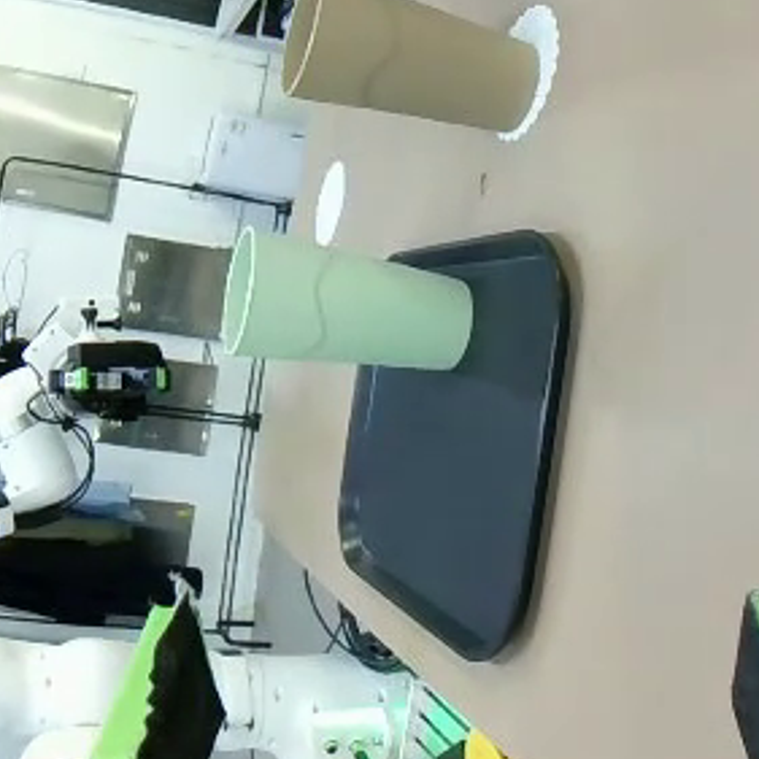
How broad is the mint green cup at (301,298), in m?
~0.071 m

